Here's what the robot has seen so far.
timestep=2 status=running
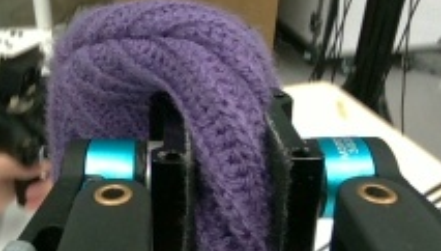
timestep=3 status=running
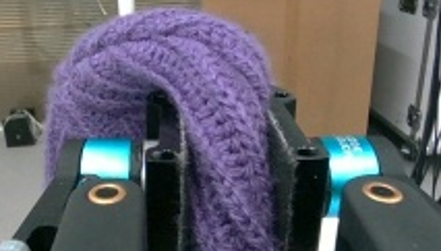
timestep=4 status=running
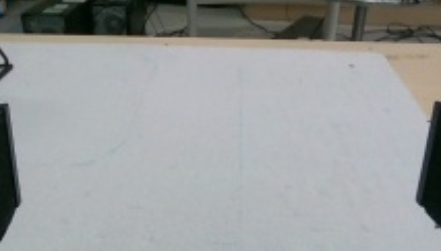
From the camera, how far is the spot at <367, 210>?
about 231 millimeters
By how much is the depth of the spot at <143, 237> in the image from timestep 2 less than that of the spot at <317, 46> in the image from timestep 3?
1837 millimeters
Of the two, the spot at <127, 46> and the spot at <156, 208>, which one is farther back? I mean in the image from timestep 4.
the spot at <127, 46>
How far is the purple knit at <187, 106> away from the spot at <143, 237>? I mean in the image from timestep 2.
about 37 millimeters
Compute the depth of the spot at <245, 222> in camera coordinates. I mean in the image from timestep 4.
about 220 millimeters
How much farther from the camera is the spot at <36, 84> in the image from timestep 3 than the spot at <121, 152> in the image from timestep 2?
2315 millimeters
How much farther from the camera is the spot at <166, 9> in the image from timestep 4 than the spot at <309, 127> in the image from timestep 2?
2132 millimeters
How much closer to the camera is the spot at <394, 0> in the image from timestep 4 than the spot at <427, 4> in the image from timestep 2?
1361 millimeters
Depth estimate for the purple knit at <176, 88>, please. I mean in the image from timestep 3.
about 94 millimeters
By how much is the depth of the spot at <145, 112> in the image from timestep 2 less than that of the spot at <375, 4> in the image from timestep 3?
1758 millimeters
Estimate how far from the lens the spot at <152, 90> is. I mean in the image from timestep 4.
about 343 millimeters
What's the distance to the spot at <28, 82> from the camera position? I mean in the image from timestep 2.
about 371 millimeters
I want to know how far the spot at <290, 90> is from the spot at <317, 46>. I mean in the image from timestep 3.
about 211 millimeters
